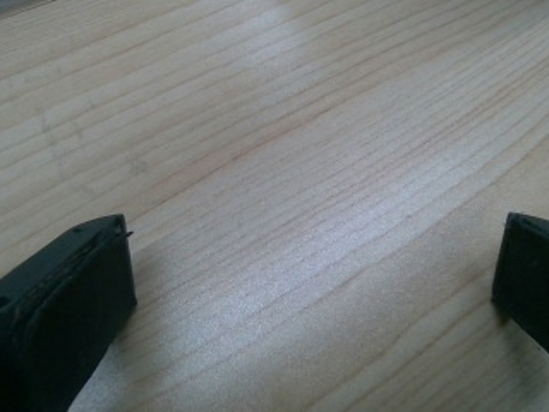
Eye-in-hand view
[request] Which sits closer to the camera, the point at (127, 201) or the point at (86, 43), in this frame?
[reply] the point at (127, 201)
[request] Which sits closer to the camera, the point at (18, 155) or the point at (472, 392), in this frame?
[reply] the point at (472, 392)
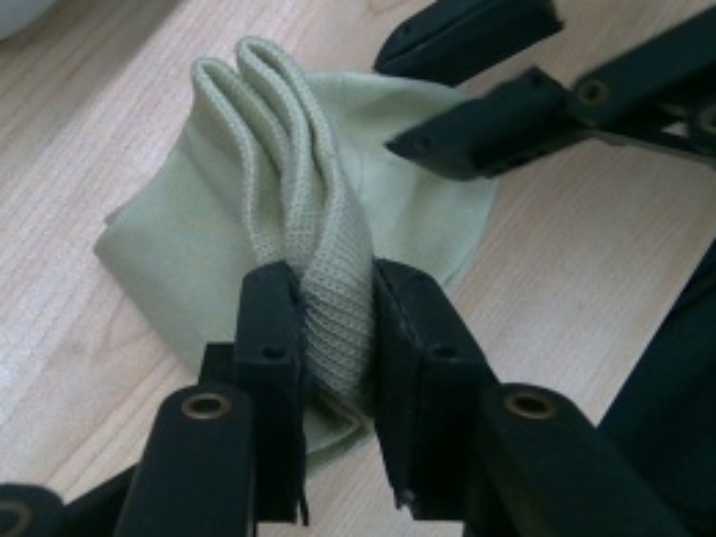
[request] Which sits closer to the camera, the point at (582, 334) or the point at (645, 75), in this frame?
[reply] the point at (645, 75)
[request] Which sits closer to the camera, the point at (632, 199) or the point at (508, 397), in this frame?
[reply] the point at (508, 397)
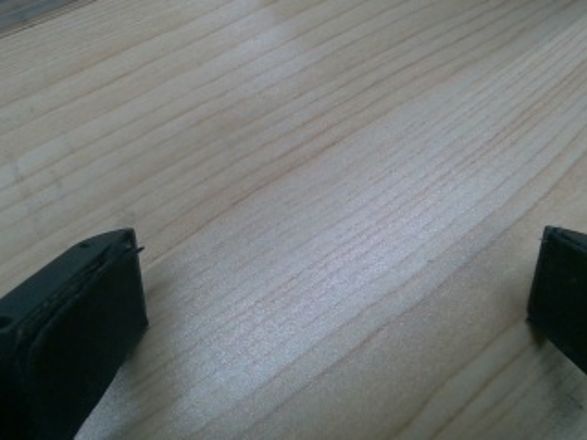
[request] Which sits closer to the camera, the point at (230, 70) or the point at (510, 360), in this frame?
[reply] the point at (510, 360)
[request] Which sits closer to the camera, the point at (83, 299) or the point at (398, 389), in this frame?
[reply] the point at (83, 299)
